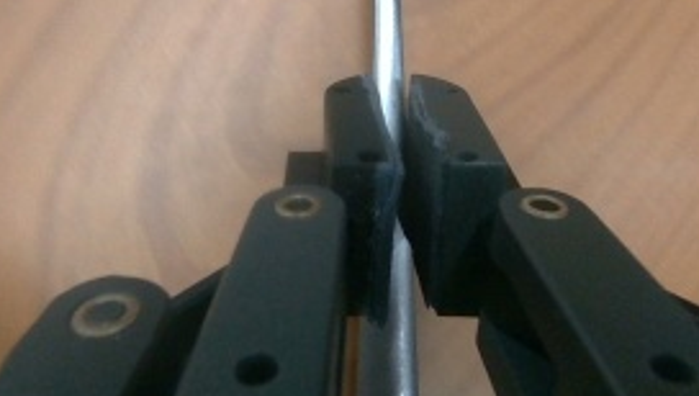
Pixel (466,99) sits 4 inches from the camera.
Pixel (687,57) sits 5 inches from the camera.
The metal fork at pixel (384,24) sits 4 inches from the camera.
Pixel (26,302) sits 4 inches from the camera.
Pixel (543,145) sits 5 inches from the camera.
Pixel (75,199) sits 4 inches from the camera.
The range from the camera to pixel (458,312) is 3 inches.
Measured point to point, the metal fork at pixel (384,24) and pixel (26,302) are 3 inches apart.
